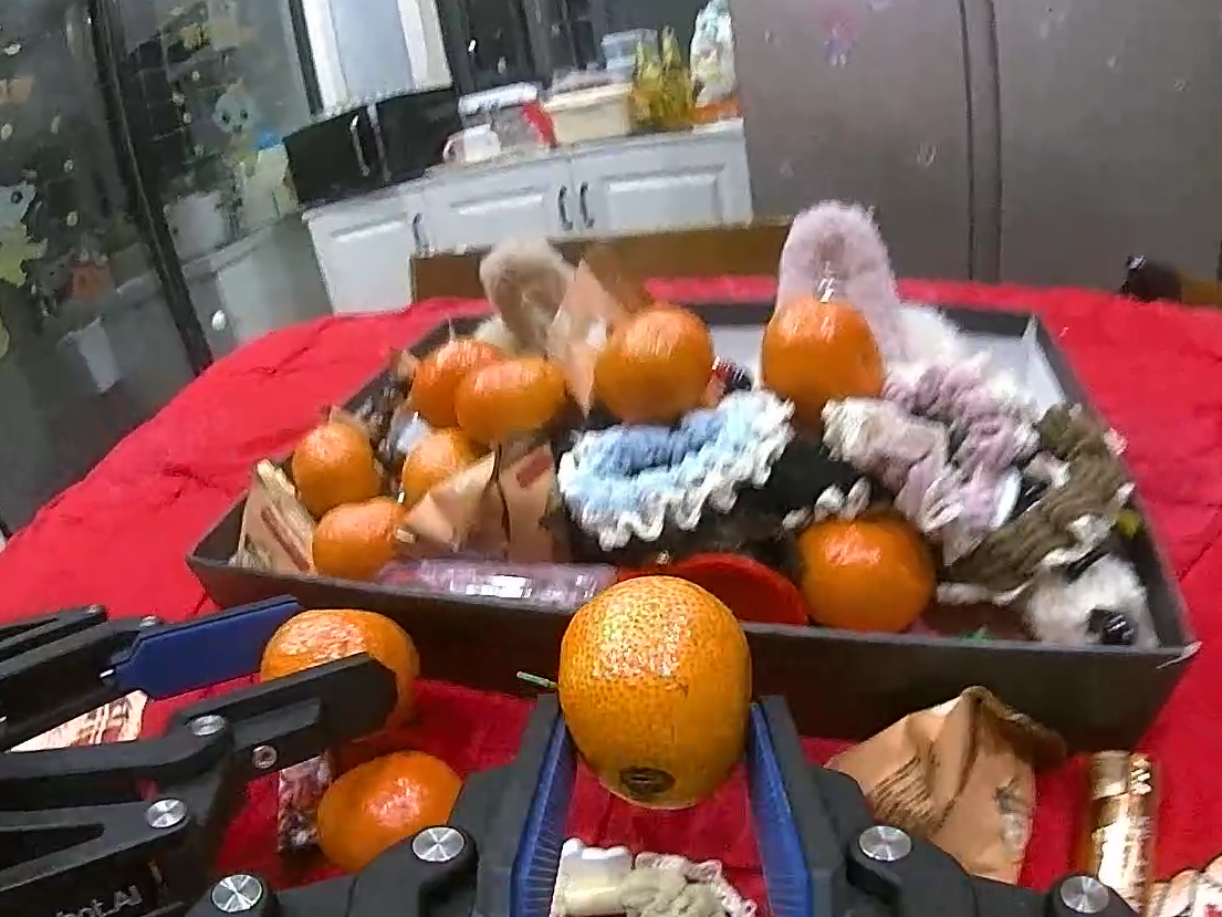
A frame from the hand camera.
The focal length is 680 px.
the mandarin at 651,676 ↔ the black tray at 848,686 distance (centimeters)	6
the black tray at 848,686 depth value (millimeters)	148
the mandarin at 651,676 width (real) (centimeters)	3
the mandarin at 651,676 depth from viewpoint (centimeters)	10
